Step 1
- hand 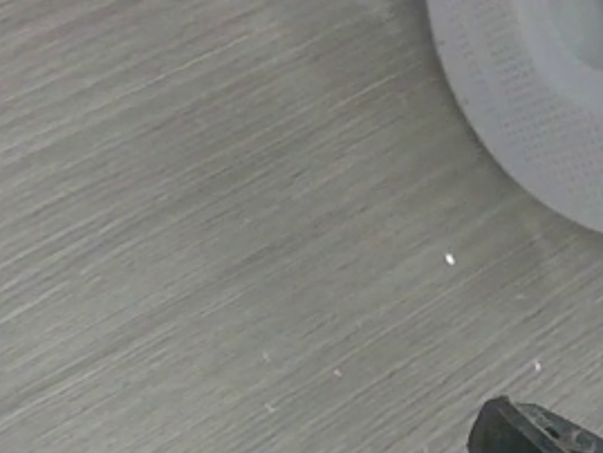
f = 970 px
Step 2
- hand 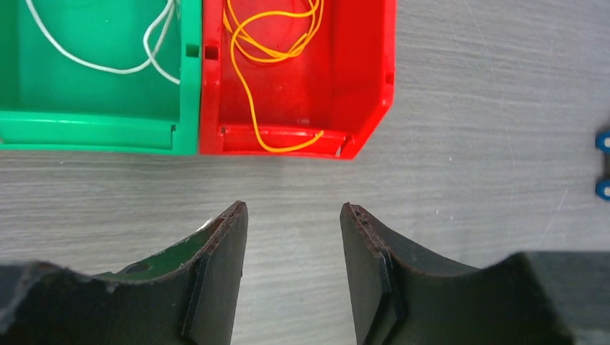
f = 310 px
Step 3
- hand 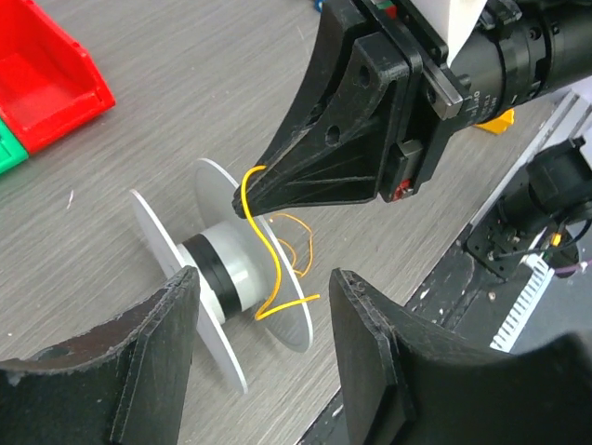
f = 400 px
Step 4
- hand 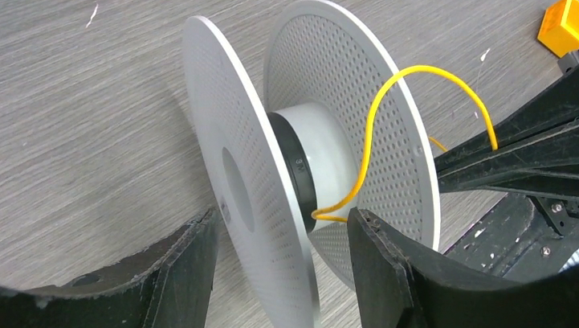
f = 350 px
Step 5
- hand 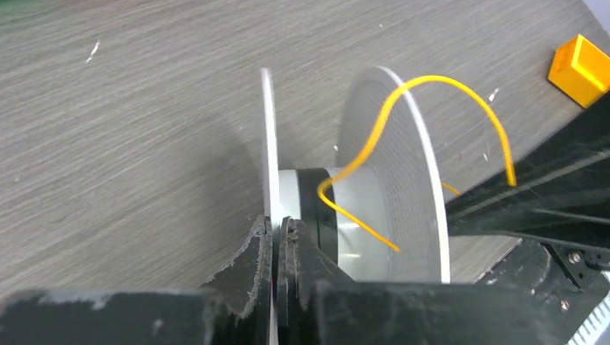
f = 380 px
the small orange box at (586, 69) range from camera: 537 millimeters
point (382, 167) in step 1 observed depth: 466 millimeters
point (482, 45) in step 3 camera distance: 177 millimeters
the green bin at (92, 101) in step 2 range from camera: 212 millimeters
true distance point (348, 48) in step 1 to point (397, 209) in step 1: 88 millimeters
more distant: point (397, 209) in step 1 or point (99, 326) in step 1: Point (397, 209) in step 1
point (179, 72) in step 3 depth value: 570 millimeters
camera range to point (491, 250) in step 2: 356 millimeters
